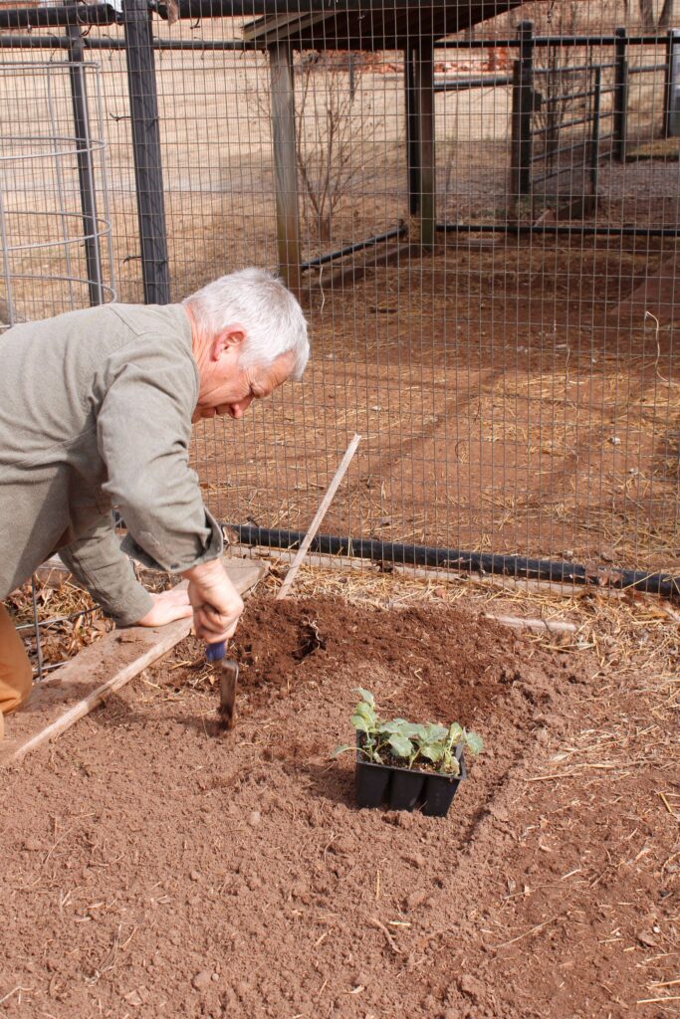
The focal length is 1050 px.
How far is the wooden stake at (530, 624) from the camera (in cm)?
406.2
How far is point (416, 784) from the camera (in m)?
2.94
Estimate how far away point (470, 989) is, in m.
2.38
